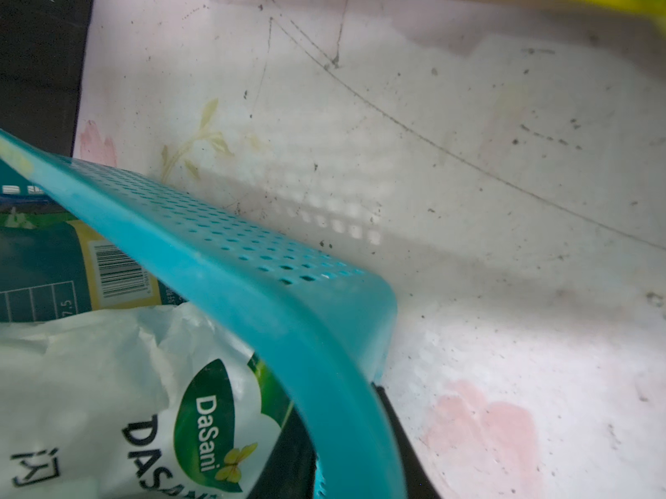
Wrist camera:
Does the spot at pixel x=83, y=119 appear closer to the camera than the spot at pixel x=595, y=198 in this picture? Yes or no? No
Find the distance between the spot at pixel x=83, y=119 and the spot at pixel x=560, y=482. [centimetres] It comes to 51.9 centimetres.
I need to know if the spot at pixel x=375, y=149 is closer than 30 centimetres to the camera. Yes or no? Yes
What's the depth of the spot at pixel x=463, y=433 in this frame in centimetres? It's 14.2 centimetres away.
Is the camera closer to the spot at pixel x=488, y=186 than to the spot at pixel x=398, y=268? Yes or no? Yes
